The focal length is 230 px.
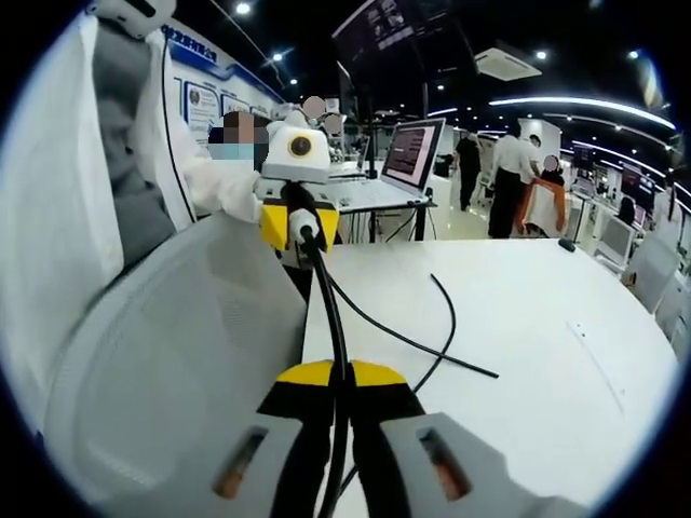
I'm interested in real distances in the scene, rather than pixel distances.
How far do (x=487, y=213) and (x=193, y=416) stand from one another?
15.006ft

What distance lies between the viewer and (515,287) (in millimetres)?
453

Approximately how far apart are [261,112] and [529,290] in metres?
4.336

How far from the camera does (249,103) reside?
8.794ft

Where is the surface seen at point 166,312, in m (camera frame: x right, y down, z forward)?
(-0.195, 0.056, 0.188)

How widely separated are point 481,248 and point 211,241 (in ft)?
2.400

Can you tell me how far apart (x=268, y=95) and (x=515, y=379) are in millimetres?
4930

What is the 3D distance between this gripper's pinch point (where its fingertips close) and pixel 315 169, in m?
0.209

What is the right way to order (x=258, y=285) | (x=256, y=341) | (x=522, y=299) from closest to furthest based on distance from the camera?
(x=256, y=341) < (x=258, y=285) < (x=522, y=299)

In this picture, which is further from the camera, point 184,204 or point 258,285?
point 258,285

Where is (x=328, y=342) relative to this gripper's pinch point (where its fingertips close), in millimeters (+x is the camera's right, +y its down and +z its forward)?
(-31, 74, 235)

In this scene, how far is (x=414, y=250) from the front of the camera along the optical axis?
2.121ft

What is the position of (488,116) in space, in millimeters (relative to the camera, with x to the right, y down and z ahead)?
(3498, -3540, 3888)

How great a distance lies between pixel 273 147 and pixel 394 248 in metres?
0.502

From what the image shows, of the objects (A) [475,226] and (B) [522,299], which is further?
(A) [475,226]

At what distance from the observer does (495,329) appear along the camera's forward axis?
348mm

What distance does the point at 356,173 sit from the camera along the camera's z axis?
1.426m

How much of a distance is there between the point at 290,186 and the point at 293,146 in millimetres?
48

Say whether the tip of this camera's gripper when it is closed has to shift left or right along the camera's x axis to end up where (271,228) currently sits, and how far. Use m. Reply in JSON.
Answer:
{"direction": "left", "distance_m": 0.071}

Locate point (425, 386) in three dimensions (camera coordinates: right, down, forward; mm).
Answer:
(114, 178, 272)

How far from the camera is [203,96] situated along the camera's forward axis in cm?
155.2

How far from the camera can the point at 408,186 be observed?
66.3 centimetres

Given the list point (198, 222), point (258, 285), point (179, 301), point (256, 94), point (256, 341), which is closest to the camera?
point (179, 301)

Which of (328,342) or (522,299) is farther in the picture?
(522,299)

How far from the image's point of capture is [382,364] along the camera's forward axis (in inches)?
12.39

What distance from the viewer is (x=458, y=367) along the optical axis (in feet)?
0.957

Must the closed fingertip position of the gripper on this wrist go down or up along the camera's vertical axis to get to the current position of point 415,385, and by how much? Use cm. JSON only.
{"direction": "down", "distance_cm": 11.5}
